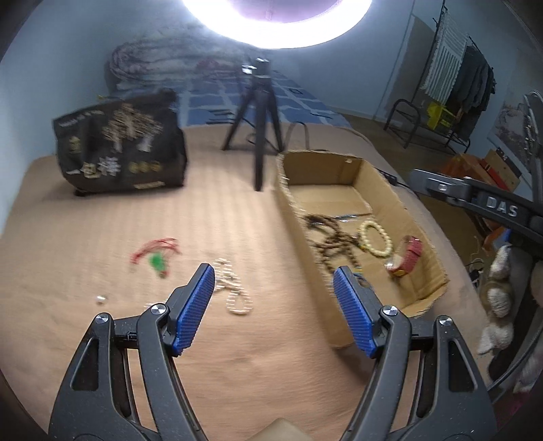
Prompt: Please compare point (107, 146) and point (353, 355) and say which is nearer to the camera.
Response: point (353, 355)

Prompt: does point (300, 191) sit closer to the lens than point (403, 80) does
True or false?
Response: true

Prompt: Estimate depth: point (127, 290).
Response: 0.184 m

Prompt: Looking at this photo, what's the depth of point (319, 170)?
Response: 0.333 m

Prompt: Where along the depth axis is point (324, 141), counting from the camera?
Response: 0.485 m

